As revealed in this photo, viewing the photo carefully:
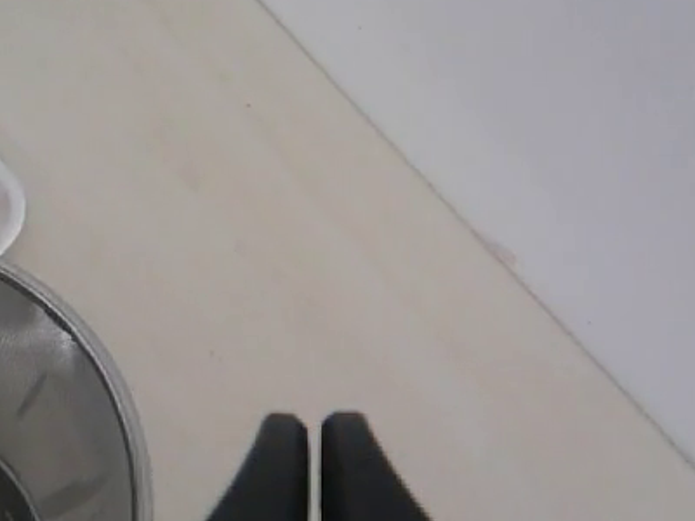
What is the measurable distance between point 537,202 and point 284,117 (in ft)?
0.469

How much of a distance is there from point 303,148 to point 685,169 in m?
0.193

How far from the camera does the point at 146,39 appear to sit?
463mm

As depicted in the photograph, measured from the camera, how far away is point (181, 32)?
0.471m

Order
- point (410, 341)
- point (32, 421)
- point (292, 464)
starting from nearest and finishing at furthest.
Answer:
1. point (292, 464)
2. point (32, 421)
3. point (410, 341)

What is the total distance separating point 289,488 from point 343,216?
13.73 inches

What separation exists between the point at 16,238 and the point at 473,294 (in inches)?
8.68

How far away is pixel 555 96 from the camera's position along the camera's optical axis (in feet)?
1.210

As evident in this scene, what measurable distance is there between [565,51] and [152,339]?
21.6 centimetres

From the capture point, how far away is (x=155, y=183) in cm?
42.0

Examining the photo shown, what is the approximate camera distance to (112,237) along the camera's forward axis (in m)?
0.401

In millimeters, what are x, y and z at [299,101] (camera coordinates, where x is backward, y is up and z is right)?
(-466, 87, -26)

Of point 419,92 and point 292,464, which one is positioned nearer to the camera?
point 292,464

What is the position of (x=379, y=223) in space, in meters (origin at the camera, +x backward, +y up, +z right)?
(-0.439, 0.019, 0.016)

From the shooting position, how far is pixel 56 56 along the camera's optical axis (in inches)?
17.48

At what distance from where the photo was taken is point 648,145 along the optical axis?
1.131 ft

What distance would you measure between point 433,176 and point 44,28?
221 mm

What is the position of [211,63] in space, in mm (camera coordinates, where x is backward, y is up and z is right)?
(-465, 108, -75)

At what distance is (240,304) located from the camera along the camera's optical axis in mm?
400

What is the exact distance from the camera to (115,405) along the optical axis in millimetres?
295

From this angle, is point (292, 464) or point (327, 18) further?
point (327, 18)

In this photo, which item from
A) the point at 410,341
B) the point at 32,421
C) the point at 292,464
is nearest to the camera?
the point at 292,464
